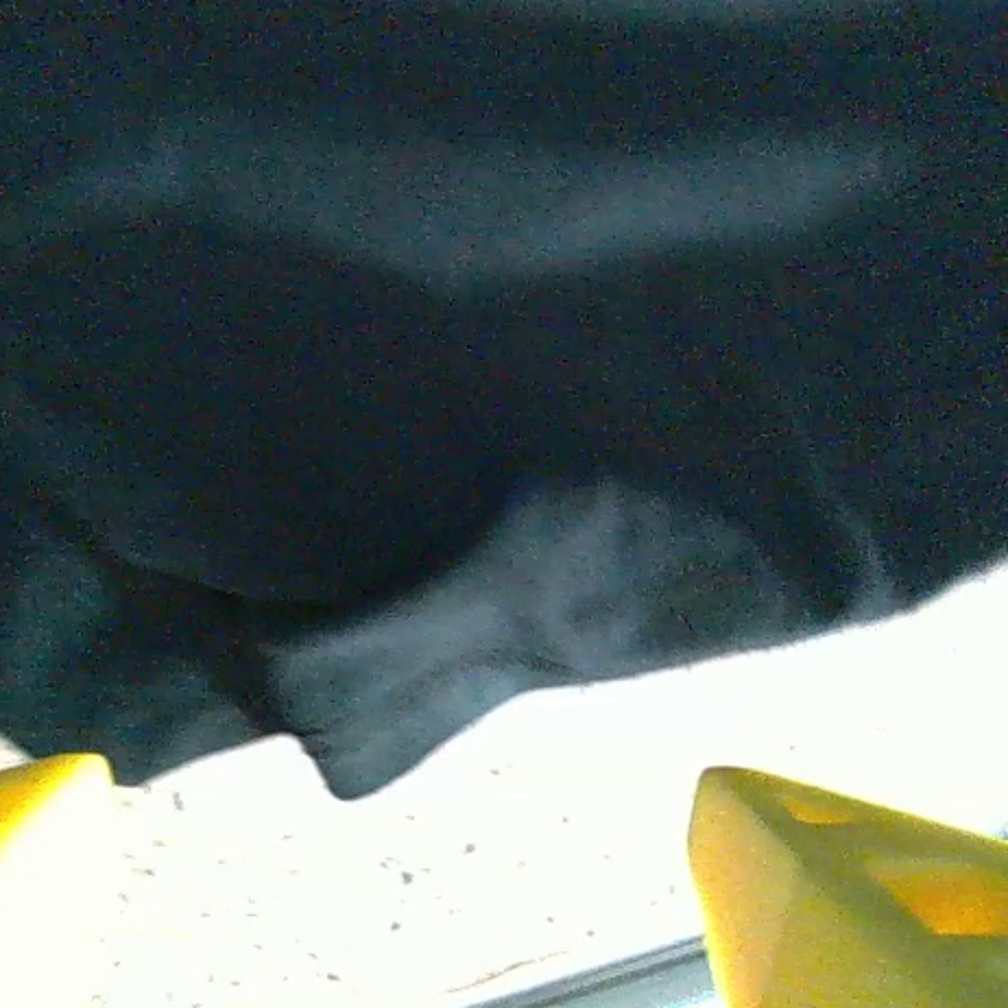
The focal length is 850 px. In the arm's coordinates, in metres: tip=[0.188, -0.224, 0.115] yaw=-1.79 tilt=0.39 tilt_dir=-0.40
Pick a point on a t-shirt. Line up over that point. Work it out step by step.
T-shirt: at (411, 302)
Spot straight below the gripper: (377, 653)
Offset right in the picture ≈ 0.008 m
Offset up in the picture ≈ 0.066 m
Picture right, in the arm's axes = (cos(yaw), sin(yaw)) = (cos(-1.79), sin(-1.79)) = (-0.217, -0.976)
Picture up, in the arm's axes = (-sin(yaw), cos(yaw)) = (0.976, -0.217)
Move = offset right × picture right + offset up × picture up = 0.008 × (-0.217, -0.976) + 0.066 × (0.976, -0.217) = (0.063, -0.022) m
Target = tip + move = (0.188, -0.224) + (0.063, -0.022) = (0.251, -0.246) m
Length of the move = √(0.063² + (-0.022)²) = 0.067 m
Lined up to begin with (within 0.02 m)? 0.067 ≥ 0.02, so no
